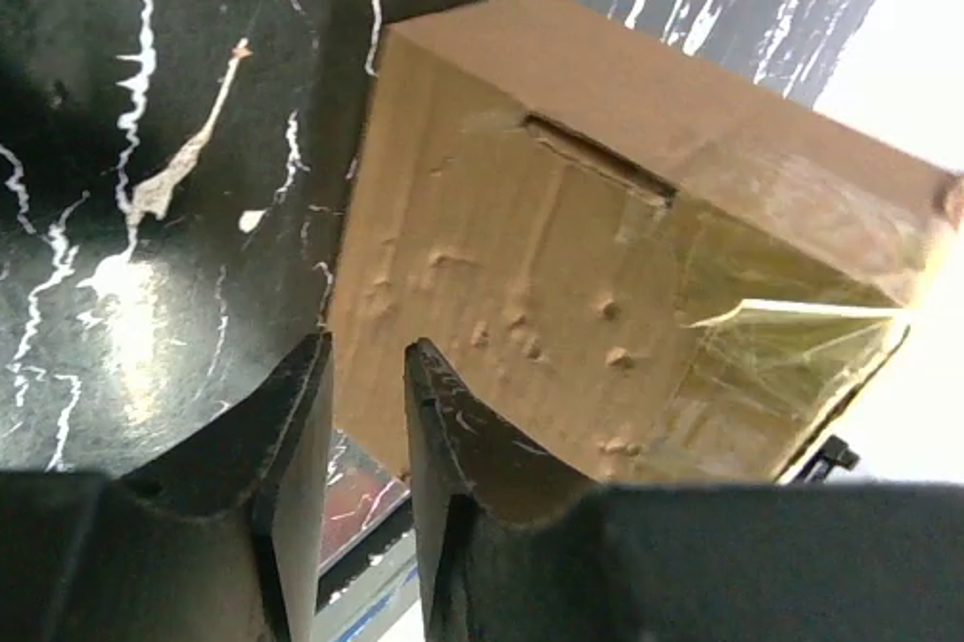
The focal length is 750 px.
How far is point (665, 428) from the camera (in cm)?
13.8
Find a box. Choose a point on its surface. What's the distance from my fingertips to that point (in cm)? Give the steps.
Where the fingertips would meet: pixel (366, 349), depth ≈ 14.9 cm
Box: pixel (656, 259), depth ≈ 12.6 cm
Forward = object depth − fingertip depth = 12.6 − 14.9 = -2.3 cm
Right of the fingertips ≈ 4.9 cm
Down from the fingertips ≈ -1.8 cm
Straight-line distance = √(forward² + right² + down²) = √((-2.3)² + 4.9² + (-1.8)²) = 5.7 cm
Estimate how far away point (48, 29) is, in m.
0.097
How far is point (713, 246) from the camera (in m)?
0.118
